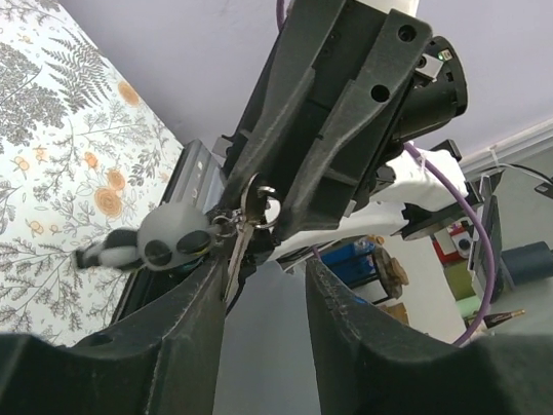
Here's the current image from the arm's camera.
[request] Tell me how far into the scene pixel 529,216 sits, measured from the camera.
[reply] 284.2 centimetres from the camera.
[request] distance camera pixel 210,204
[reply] 69.3 centimetres from the camera.
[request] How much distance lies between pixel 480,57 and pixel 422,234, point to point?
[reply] It's about 31.1 centimetres.
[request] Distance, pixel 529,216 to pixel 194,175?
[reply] My estimate is 289.5 centimetres.
